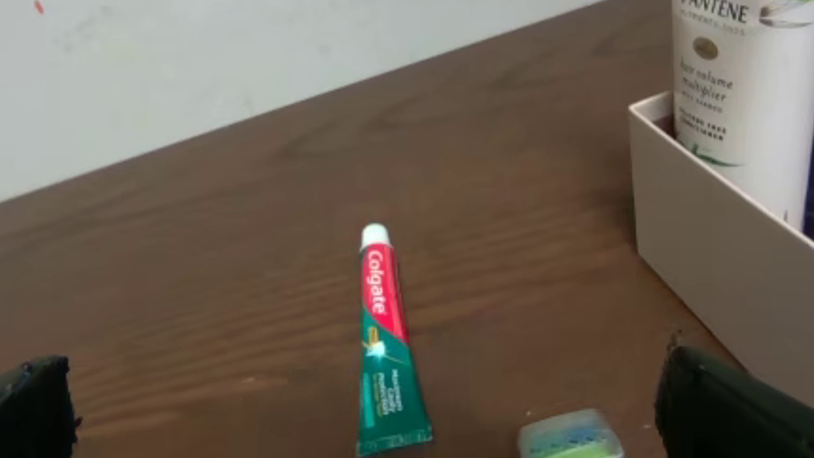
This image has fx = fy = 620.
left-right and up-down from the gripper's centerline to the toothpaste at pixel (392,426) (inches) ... right: 1; down: 6
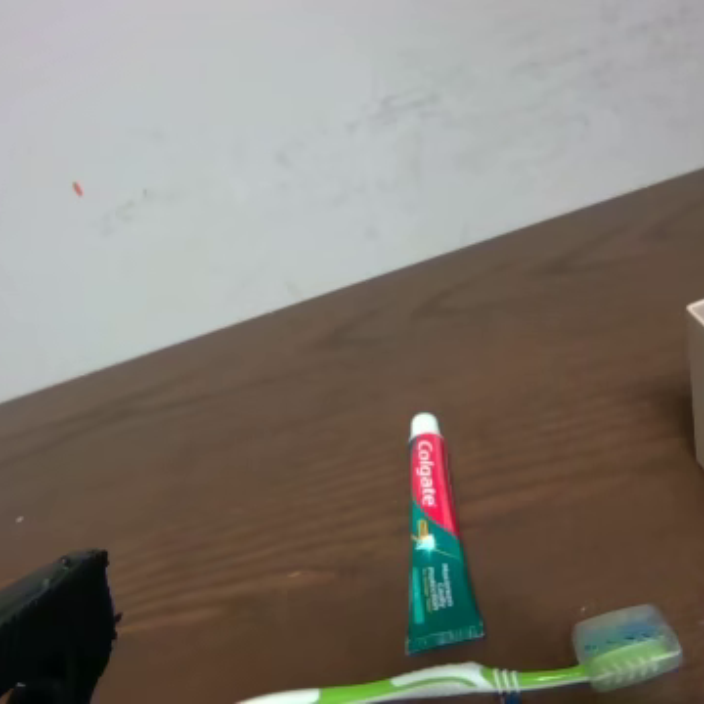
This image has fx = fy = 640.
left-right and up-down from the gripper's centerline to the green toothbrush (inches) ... right: 3; down: 5
